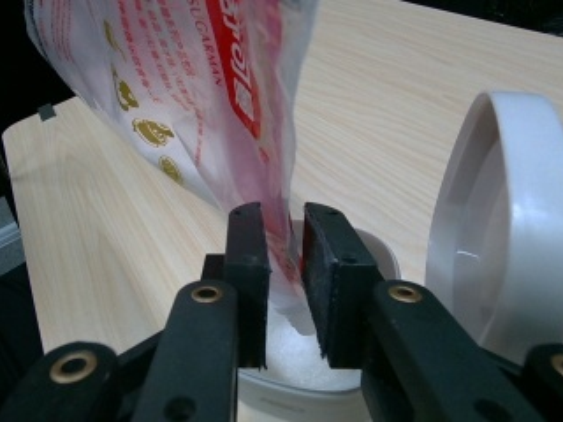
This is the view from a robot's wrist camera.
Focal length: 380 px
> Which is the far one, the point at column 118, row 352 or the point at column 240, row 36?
The point at column 118, row 352
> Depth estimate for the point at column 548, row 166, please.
3.0 inches
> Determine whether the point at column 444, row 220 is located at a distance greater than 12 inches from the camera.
No
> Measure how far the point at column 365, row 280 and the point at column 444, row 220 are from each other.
3.1 inches
